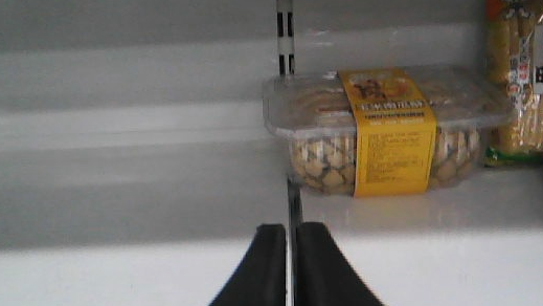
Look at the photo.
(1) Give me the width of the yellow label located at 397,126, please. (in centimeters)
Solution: 7.2cm
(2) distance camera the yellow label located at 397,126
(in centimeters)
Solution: 47.6cm
